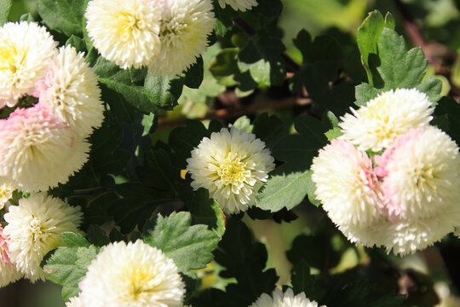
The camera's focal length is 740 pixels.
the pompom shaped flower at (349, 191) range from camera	32.3 cm
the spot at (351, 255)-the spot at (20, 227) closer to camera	the spot at (20, 227)
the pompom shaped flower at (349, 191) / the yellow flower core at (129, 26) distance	12.4 cm
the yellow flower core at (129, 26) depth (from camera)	33.8 cm
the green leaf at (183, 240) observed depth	35.7 cm
